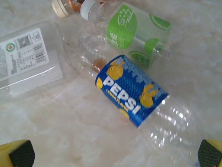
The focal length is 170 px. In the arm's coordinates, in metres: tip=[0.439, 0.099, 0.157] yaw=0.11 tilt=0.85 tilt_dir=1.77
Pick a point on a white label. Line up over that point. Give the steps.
White label: pixel (20, 60)
Going straight down, the gripper lands at: (126, 151)
Error right in the picture ≈ -0.137 m
Error up in the picture ≈ 0.115 m
Picture right, in the arm's axes = (cos(yaw), sin(yaw)) = (cos(0.11), sin(0.11)) = (0.994, 0.110)
Picture up, in the arm's axes = (-sin(yaw), cos(yaw)) = (-0.110, 0.994)
Move = error right × picture right + error up × picture up = -0.137 × (0.994, 0.110) + 0.115 × (-0.110, 0.994) = (-0.149, 0.099) m
New position = tip + move = (0.439, 0.099) + (-0.149, 0.099) = (0.290, 0.198) m
Distance to move = √((-0.149)² + 0.099²) = 0.179 m
Lined up before the move (within 0.02 m)? 0.179 ≥ 0.02, so no
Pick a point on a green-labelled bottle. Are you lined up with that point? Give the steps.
Green-labelled bottle: pixel (137, 36)
Going straight down, the gripper lands at: (126, 151)
Error right in the picture ≈ 0.020 m
Error up in the picture ≈ 0.138 m
Picture right, in the arm's axes = (cos(yaw), sin(yaw)) = (cos(0.11), sin(0.11)) = (0.994, 0.110)
Picture up, in the arm's axes = (-sin(yaw), cos(yaw)) = (-0.110, 0.994)
Move = error right × picture right + error up × picture up = 0.020 × (0.994, 0.110) + 0.138 × (-0.110, 0.994) = (0.005, 0.139) m
New position = tip + move = (0.439, 0.099) + (0.005, 0.139) = (0.444, 0.238) m
Distance to move = √(0.005² + 0.139²) = 0.139 m
Lined up (within 0.02 m)? 0.139 ≥ 0.02, so no
